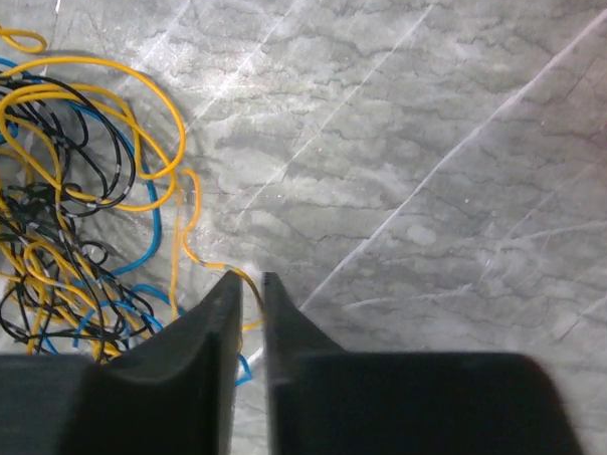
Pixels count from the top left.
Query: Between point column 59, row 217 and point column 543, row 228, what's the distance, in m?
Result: They're about 0.179 metres apart.
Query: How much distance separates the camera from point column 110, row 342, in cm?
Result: The camera is 17.6 centimetres from point column 110, row 342.
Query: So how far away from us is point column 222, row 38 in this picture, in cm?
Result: It's about 15.0 centimetres away.
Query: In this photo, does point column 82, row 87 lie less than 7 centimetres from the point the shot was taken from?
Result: No.
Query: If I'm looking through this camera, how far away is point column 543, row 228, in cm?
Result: It's about 15.8 centimetres away.
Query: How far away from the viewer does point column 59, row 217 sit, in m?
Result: 0.164 metres.
